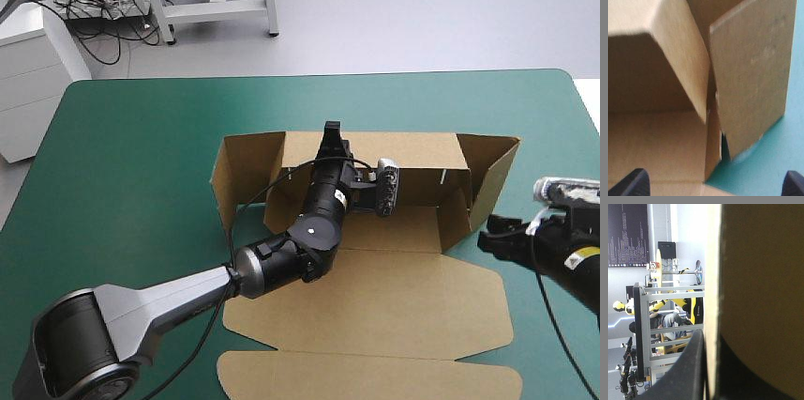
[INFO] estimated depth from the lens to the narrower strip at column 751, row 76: 10 in
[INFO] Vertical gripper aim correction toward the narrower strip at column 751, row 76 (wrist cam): Up
